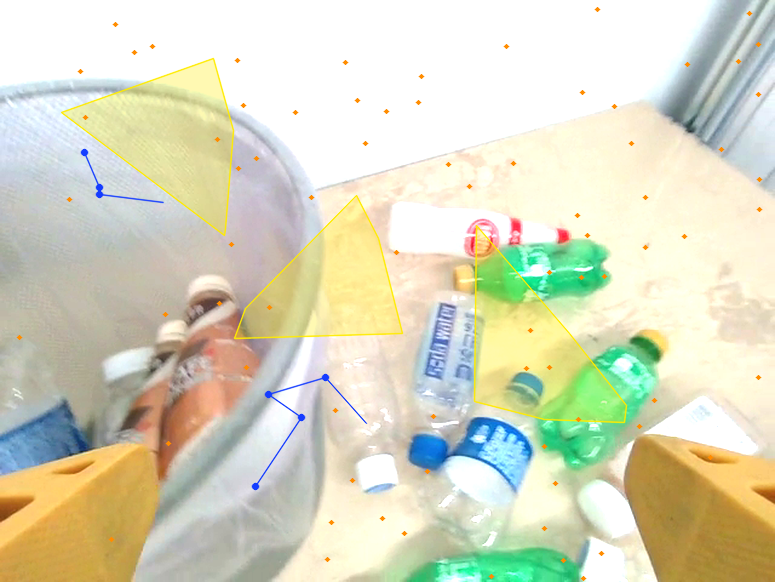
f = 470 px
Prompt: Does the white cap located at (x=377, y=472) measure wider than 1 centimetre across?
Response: yes

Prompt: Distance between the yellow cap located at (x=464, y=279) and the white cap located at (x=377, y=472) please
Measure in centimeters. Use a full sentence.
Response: The Euclidean distance from the yellow cap located at (x=464, y=279) to the white cap located at (x=377, y=472) measures 21.0 centimetres.

